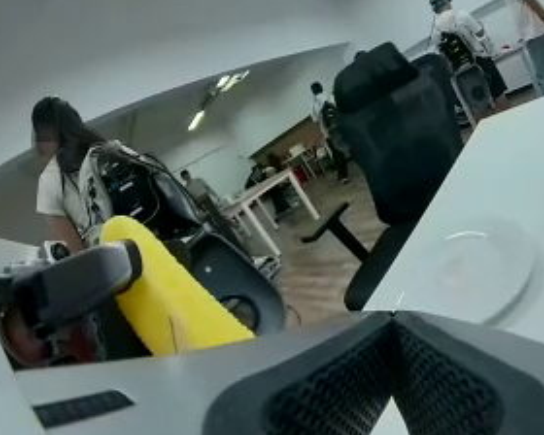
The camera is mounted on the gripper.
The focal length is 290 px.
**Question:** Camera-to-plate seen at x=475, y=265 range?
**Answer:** approximately 21.6 cm

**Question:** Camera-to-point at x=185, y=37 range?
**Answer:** approximately 327.5 cm

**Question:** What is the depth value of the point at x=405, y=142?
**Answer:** approximately 96.2 cm

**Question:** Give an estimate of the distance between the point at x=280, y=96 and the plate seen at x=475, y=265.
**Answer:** approximately 650.1 cm

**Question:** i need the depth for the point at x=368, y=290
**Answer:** approximately 87.2 cm

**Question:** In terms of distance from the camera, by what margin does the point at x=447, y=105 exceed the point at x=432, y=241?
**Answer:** approximately 50.6 cm

